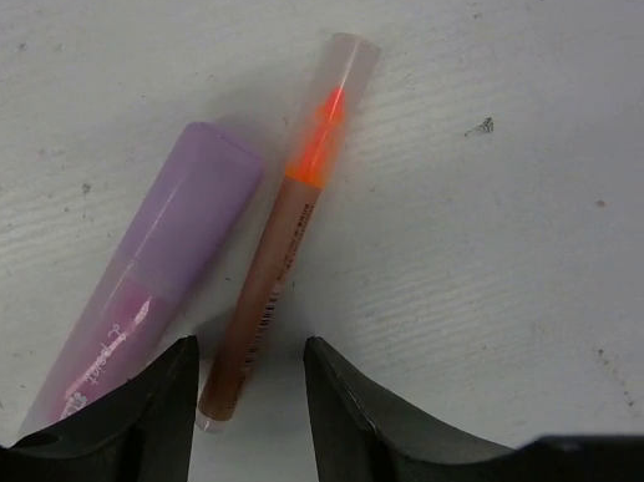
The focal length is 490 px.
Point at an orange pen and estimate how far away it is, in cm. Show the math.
Pixel: (349, 61)
Edges: (200, 426), (358, 36)
Apparent size = √((358 - 200)² + (426 - 36)²) = 421 px
True size ≈ 12.4 cm
Depth = focal length × true size / apparent size = 490 × 12.4 / 421 = 14.4 cm
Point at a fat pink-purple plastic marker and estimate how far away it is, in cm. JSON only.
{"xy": [208, 179], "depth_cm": 12.6}
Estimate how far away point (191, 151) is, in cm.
12.5
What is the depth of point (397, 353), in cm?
15.2
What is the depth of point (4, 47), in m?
0.134
